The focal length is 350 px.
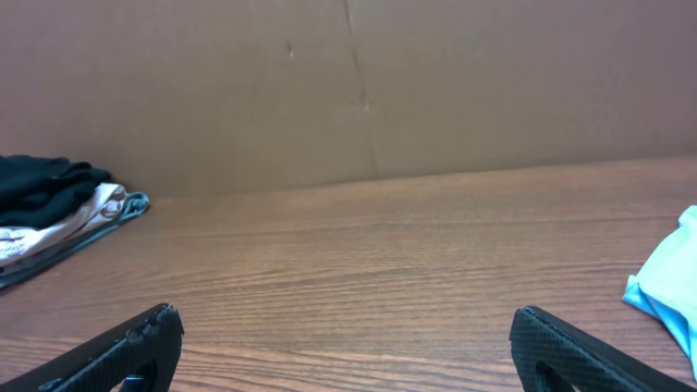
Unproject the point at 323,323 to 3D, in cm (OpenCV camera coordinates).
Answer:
(-2.1, 12.9, 35.2)

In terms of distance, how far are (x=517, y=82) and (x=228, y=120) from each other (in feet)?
1.597

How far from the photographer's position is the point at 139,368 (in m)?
0.078

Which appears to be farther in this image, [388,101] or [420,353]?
[388,101]

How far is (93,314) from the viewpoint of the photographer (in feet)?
1.425

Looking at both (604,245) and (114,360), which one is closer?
(114,360)

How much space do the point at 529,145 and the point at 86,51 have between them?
77.7 centimetres

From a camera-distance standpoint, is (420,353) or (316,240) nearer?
(420,353)

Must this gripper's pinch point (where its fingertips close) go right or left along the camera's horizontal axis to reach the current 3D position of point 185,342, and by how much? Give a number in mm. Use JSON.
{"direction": "left", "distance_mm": 164}

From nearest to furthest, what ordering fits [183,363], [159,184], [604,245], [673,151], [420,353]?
1. [420,353]
2. [183,363]
3. [604,245]
4. [673,151]
5. [159,184]

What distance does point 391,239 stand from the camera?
1.526 ft

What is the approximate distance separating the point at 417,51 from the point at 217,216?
1.428 ft

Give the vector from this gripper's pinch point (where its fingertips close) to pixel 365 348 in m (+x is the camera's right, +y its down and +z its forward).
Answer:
(0.018, 0.104, 0.221)

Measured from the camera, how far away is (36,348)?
394mm

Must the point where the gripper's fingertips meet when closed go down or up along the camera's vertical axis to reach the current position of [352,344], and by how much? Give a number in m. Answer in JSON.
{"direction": "down", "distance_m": 0.102}

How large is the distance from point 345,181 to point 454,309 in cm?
37.0

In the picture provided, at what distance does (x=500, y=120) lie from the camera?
566mm

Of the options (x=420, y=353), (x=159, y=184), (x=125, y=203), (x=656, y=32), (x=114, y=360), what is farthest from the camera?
(x=159, y=184)

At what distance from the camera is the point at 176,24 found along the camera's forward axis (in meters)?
0.564

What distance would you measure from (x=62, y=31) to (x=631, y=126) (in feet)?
3.101

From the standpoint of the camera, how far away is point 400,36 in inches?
20.77

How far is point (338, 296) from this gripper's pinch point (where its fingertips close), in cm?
30.0

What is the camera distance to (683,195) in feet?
1.433

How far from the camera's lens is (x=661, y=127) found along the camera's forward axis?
0.530 m

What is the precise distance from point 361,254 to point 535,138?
355 mm

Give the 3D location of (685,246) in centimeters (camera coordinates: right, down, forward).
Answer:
(32.8, 5.0, 33.8)

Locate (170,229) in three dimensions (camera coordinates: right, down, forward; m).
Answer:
(-0.307, 0.061, 0.618)
